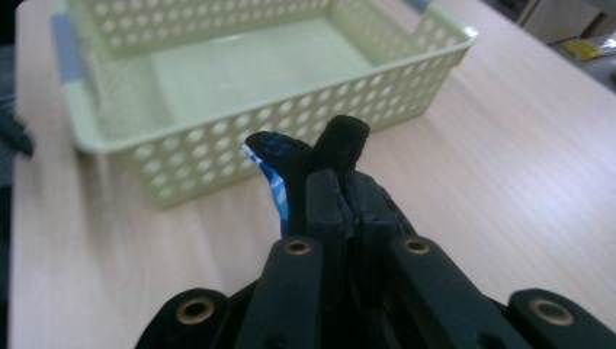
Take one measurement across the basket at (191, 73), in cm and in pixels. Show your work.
True span ≈ 28.2 cm
Edge pixels: (67, 103), (429, 103)
Span in the image = 429 - 67 = 362 px
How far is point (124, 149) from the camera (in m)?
0.16
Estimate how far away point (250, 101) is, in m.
0.31
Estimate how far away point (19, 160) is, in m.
0.25
